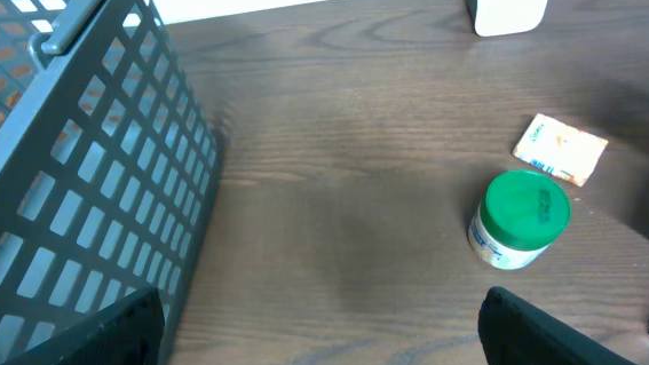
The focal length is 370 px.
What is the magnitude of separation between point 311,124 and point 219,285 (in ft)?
0.754

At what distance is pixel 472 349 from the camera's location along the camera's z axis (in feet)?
1.113

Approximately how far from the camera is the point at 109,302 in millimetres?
262

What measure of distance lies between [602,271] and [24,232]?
0.454 m

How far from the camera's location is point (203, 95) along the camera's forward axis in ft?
1.801

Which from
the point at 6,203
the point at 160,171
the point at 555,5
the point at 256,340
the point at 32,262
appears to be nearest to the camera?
the point at 6,203

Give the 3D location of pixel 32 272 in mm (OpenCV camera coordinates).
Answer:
(-158, 49, 198)

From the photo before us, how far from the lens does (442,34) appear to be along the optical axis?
533 millimetres

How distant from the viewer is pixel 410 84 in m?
0.499

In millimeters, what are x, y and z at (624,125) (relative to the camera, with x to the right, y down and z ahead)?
(341, -65, 422)

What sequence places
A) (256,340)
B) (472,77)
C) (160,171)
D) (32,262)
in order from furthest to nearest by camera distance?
(472,77)
(256,340)
(160,171)
(32,262)

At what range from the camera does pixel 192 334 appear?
0.383m

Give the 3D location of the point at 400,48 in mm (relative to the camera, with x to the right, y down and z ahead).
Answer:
(109, -193, 534)

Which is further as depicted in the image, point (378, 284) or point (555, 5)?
point (555, 5)

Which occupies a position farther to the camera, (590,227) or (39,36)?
(590,227)

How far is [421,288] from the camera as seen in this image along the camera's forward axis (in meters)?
0.371

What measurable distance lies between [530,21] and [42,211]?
0.570 m

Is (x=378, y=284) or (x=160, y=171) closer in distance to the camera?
(x=160, y=171)

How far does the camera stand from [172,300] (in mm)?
361

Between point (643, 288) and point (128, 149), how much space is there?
18.03 inches

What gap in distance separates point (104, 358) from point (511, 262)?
345 millimetres

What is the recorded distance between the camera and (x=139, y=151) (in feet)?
0.931

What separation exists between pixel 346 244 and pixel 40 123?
294mm
